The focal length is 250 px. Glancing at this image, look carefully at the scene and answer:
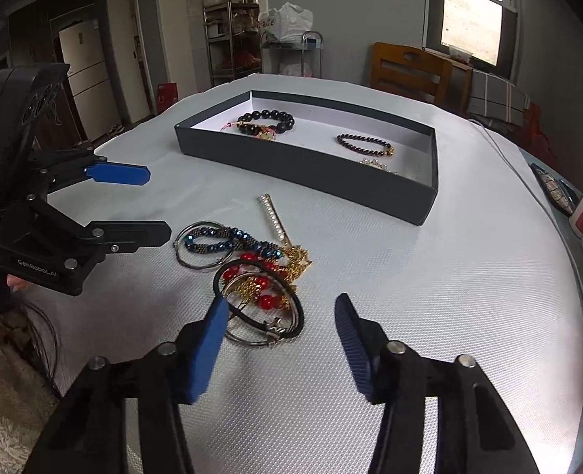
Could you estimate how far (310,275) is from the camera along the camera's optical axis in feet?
0.555

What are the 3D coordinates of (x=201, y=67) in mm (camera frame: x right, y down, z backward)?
(-912, -1764, -2024)

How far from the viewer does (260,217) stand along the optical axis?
8.18 inches

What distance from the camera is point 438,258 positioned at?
18.0cm

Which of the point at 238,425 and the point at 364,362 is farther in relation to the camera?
the point at 238,425

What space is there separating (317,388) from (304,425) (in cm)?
2.3

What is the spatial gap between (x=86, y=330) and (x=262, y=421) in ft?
0.463

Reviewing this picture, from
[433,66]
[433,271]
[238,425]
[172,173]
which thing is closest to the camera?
[238,425]

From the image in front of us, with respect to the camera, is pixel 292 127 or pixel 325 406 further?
pixel 292 127

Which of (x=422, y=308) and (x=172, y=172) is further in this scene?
(x=172, y=172)

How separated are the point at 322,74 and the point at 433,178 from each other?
132.1 cm

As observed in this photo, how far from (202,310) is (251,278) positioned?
0.039 m

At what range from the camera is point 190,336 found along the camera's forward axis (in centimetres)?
8.0

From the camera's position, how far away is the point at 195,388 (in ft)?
0.206

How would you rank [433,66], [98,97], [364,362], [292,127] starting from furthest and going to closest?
[98,97]
[433,66]
[292,127]
[364,362]

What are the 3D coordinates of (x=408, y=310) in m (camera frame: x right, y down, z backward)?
(0.080, 0.049, -0.149)

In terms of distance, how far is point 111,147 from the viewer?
0.345m

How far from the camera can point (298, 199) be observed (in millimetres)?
225

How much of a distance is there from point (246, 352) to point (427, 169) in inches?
10.81

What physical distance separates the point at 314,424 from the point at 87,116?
3650 mm

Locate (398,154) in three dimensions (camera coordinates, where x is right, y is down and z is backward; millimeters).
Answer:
(139, -105, -288)

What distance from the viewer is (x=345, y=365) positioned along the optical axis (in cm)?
12.6

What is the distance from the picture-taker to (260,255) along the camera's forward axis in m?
0.169
